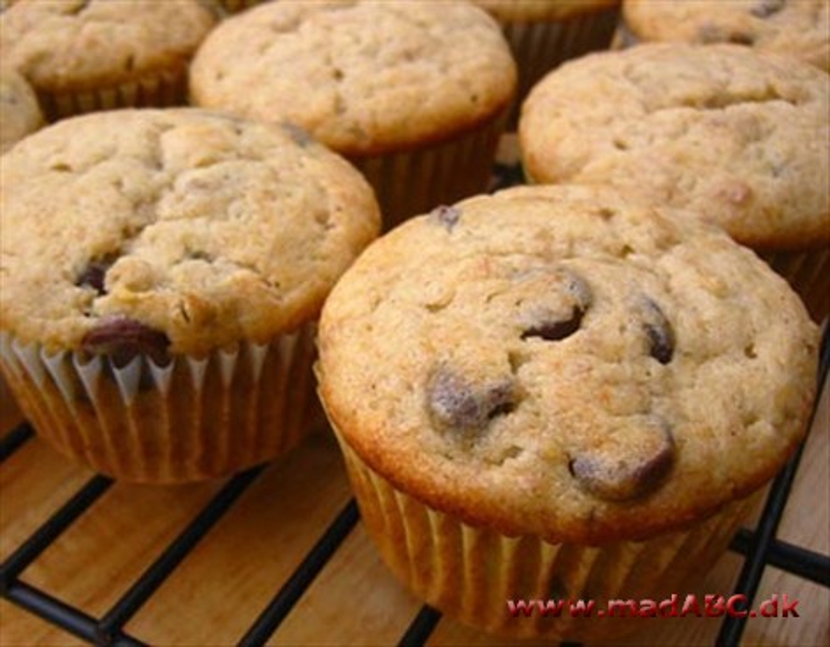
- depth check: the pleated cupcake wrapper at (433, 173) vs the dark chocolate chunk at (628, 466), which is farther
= pleated cupcake wrapper
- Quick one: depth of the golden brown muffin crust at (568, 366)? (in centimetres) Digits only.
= 27.3
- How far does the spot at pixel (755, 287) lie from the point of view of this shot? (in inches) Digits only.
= 11.5
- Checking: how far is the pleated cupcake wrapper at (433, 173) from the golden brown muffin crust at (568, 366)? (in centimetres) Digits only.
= 10.7
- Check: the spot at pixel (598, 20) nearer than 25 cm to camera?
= No
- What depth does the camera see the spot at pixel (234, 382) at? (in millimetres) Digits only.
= 308
